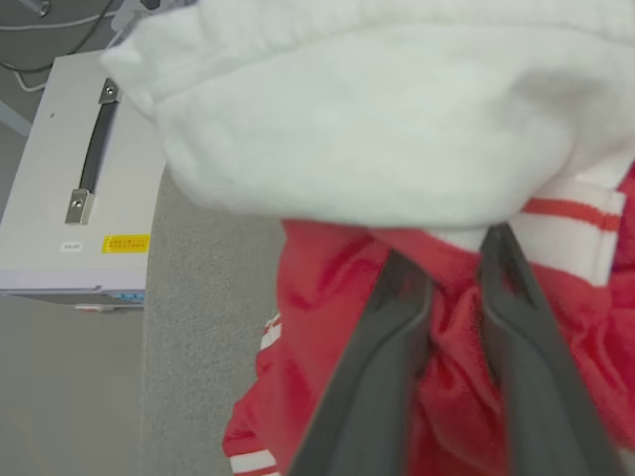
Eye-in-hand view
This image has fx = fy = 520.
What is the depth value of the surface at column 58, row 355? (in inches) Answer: 34 inches
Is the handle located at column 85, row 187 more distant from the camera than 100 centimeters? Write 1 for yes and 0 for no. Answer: 0
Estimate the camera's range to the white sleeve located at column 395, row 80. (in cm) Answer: 8 centimeters
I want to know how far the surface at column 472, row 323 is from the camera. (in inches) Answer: 3 inches
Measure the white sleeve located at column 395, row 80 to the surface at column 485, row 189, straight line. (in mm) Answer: 22 millimeters
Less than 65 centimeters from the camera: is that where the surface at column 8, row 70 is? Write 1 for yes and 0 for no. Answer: 0
